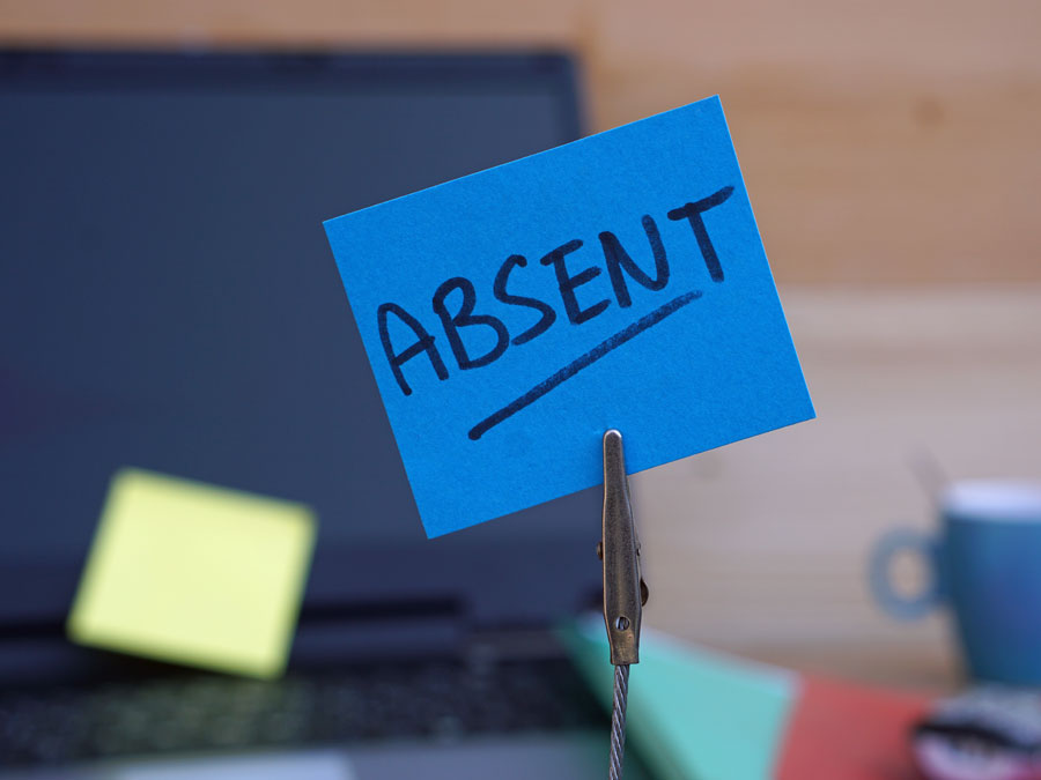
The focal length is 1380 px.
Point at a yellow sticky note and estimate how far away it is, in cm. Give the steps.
Location: (193, 576)
Edge pixels: (87, 569), (304, 580)
Size in pixels = √((304 − 87)² + (580 − 569)²) = 217 px
Physical size ≈ 8.6 cm
Distance from the camera = focal length × physical size / size in pixels = 1380 × 8.6 / 217 = 54.7 cm
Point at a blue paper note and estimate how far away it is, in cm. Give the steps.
Location: (571, 316)
Edge pixels: (377, 378), (762, 253)
Size in pixels = √((762 − 377)² + (378 − 253)²) = 405 px
Physical size ≈ 8.2 cm
Distance from the camera = focal length × physical size / size in pixels = 1380 × 8.2 / 405 = 27.9 cm
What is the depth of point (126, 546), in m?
0.547
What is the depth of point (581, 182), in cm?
27.9
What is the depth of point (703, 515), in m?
0.699
